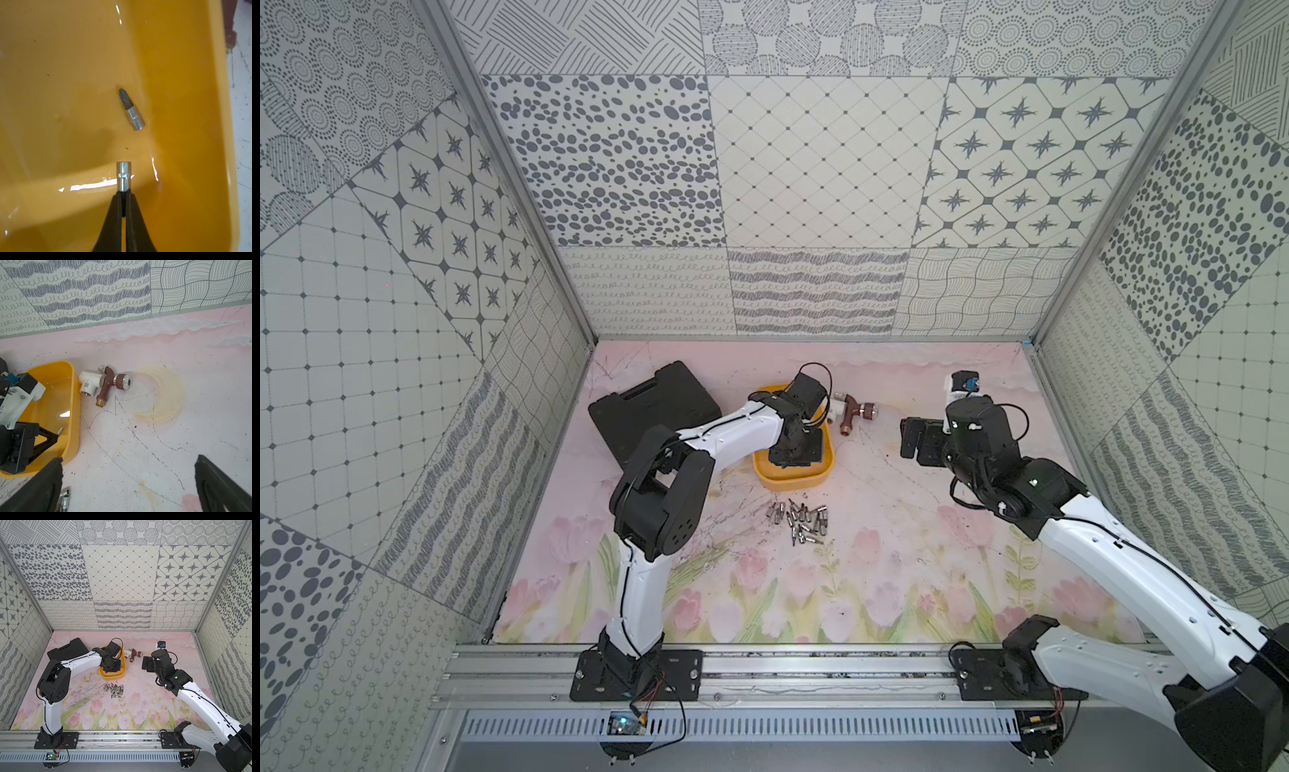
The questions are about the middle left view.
how much left or right till im lined up with the white pipe tee at <90, 384>
Use cm. No need to be exact. -> Left 10 cm.
If the hand keeps moving straight where it points, how far until the fingertips are level with the brown tap at <109, 382> in cm? No need to be exact. -> Around 27 cm.
Check whether the box at <71, 413> sits less than 10 cm away from the jaw tips. (Y/N) -> N.
